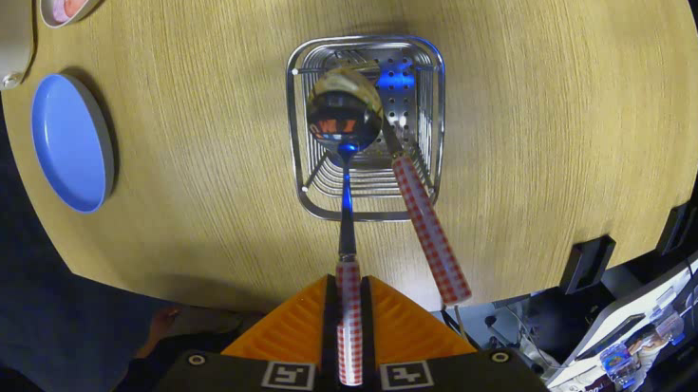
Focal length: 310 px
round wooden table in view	YES
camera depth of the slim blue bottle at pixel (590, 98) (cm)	can't see any slim blue bottle
